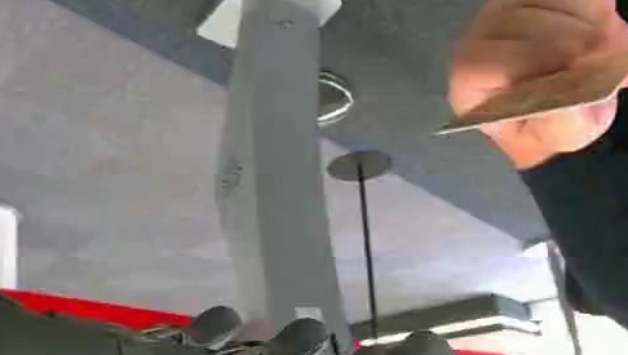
The spot at pixel 330,4 sits 1.5 m from the camera.
The spot at pixel 199,111 and the spot at pixel 313,3 sit about 0.7 m from each other.
Of the spot at pixel 446,36 and the spot at pixel 199,111, the more distant from the viewpoint is the spot at pixel 199,111.
From where the picture was taken, the spot at pixel 447,243 is about 3.4 m away.
Looking through the camera, the spot at pixel 306,63 is about 1.4 m away.
